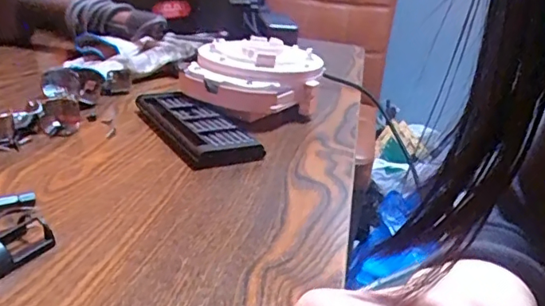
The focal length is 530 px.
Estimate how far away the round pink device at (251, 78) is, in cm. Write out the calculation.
Endpoints: (179, 72), (314, 108)
True size: about 15.2 cm
Size in the image = sqrt((314 - 179)^2 + (108 - 72)^2) = 140 px
Depth = focal length * true size / size in the image = 530 * 15.2 / 140 = 57.5 cm
